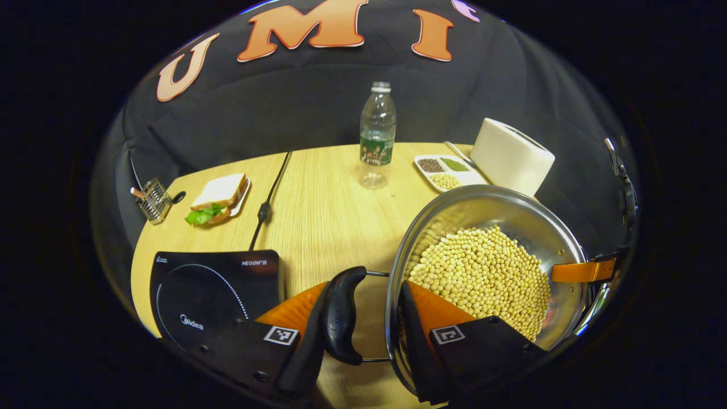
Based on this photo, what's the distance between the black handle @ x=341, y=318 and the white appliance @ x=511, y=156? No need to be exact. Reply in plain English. approx 43cm
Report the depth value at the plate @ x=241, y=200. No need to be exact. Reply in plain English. It's 28cm away.
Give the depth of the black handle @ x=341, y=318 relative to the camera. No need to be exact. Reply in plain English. It's 9cm away.
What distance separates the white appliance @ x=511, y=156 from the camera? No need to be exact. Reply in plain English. I'd say 27cm.
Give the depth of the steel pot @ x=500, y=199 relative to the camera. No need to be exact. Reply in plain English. Close to 18cm.
